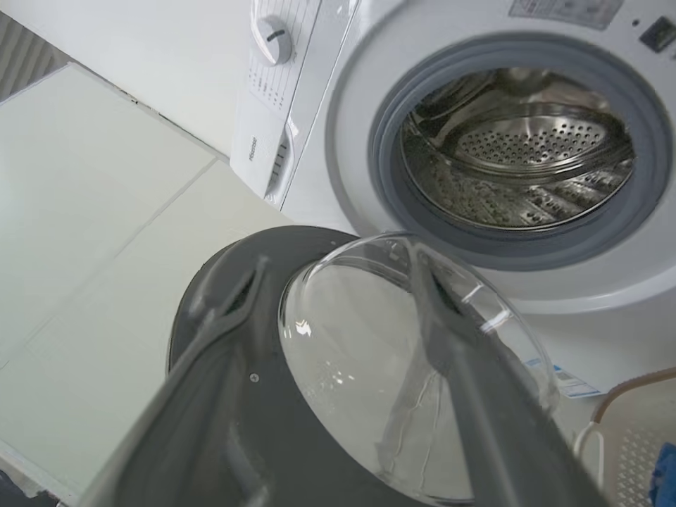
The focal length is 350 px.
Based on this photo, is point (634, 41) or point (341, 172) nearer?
point (634, 41)

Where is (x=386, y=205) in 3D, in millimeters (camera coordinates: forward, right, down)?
(561, 77, -78)

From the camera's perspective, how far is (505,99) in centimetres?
70.4

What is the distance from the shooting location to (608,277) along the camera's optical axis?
18.30 inches

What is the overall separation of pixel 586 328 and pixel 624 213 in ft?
0.74

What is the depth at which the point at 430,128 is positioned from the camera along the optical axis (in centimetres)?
80.3

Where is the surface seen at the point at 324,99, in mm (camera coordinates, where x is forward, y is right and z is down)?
(447, -17, -200)

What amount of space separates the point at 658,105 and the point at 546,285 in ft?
0.95

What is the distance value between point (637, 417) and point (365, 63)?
2.057 feet

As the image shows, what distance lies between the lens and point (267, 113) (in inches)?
20.68

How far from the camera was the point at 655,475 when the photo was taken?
459mm

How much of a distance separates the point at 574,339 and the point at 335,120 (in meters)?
0.52

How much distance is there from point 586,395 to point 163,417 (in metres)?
0.85

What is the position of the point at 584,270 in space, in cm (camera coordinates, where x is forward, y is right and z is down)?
(47.7, 34.2, 2.3)

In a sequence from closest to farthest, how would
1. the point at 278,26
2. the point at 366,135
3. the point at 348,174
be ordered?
the point at 278,26
the point at 366,135
the point at 348,174

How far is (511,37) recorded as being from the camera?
31.8 centimetres

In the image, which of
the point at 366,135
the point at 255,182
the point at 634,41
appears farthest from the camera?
the point at 255,182

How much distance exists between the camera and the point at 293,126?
0.51 m

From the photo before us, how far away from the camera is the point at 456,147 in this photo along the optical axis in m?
0.83

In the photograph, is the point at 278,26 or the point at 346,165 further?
the point at 346,165

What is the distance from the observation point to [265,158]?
0.59m

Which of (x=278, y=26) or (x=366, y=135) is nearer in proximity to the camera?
(x=278, y=26)

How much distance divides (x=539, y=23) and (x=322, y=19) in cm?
21.8
